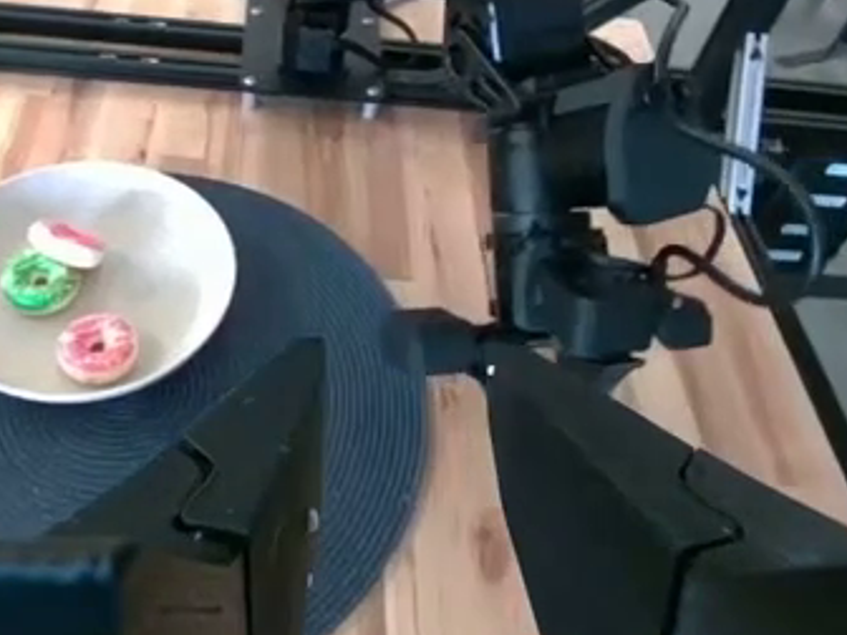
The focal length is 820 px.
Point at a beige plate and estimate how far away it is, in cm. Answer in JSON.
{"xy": [162, 280], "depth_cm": 57.0}
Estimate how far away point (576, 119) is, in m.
0.414
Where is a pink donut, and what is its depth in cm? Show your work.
Position in the image: (97, 351)
Opposite edges: (56, 348), (137, 348)
Size in pixels = 137 - 56 = 81 px
True size ~ 4.9 cm
Depth = focal length * true size / size in pixels = 820 * 4.9 / 81 = 49.6 cm
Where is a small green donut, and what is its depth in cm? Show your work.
Position in the image: (39, 283)
Opposite edges: (5, 269), (68, 301)
Size in pixels = sqrt((68 - 5)**2 + (301 - 269)**2) = 71 px
True size ~ 4.7 cm
Depth = focal length * true size / size in pixels = 820 * 4.7 / 71 = 54.3 cm
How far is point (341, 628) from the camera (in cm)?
43.9
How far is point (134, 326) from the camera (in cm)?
54.2
